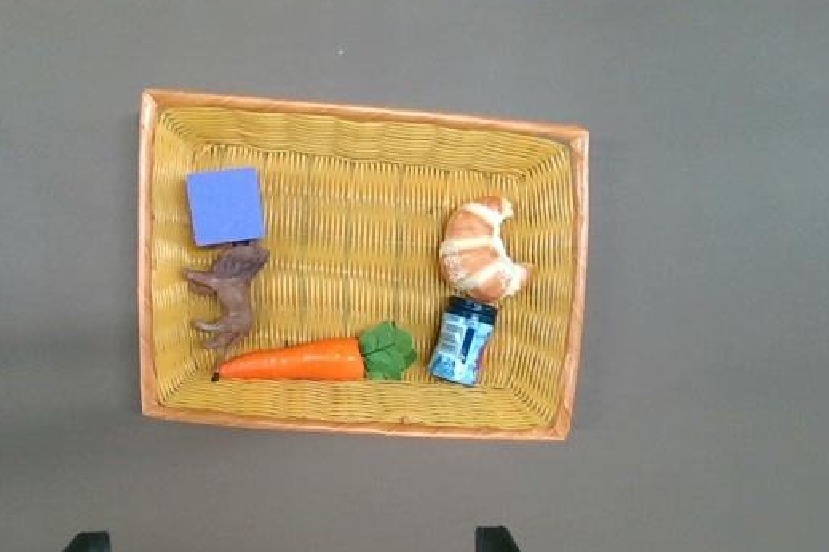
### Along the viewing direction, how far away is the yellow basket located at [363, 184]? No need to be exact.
In camera coordinates, the yellow basket located at [363, 184] has a depth of 23 inches.

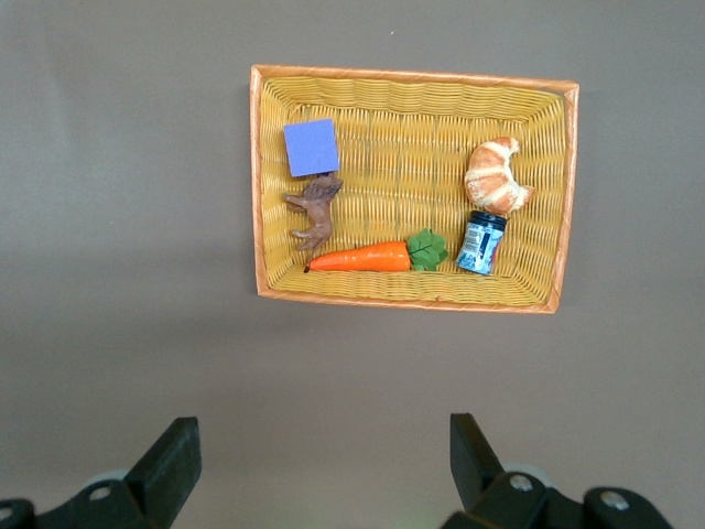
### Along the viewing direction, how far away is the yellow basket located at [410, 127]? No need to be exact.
In camera coordinates, the yellow basket located at [410, 127] has a depth of 22 inches.

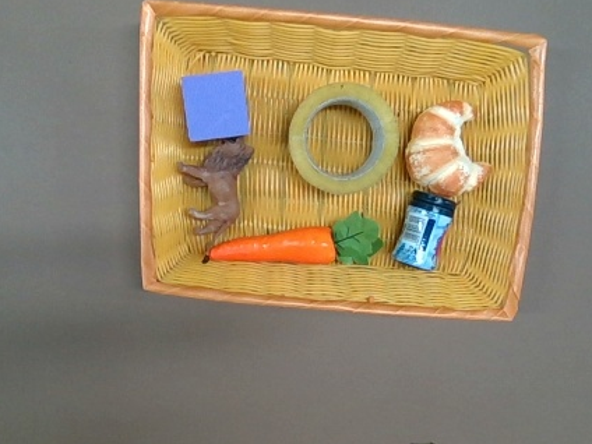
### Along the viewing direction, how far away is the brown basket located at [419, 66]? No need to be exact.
In camera coordinates, the brown basket located at [419, 66] has a depth of 22 inches.

